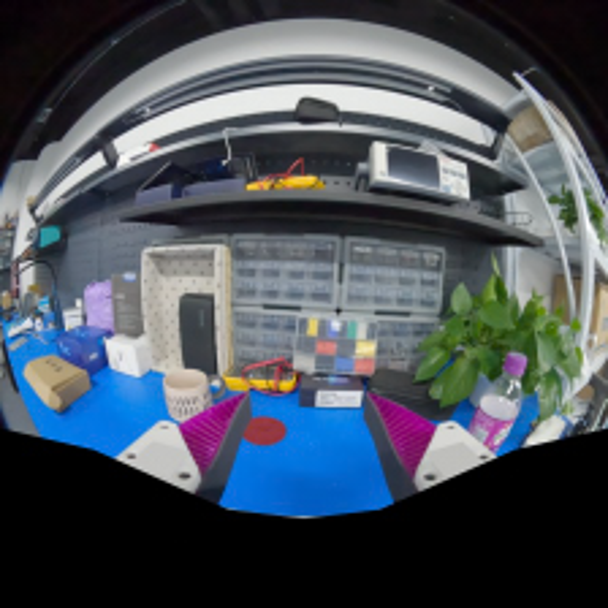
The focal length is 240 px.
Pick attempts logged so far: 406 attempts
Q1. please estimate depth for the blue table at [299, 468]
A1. 31.1 cm

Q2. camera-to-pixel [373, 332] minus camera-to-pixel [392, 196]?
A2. 14.5 cm

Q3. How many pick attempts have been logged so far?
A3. 406 pick attempts have been logged so far.

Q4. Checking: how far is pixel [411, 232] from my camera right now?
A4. 68.7 cm

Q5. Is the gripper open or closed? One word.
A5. Open

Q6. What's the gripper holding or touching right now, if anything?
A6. Nothing

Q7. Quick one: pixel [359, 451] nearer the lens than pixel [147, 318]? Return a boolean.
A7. true

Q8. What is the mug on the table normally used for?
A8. Drinking hot beverages

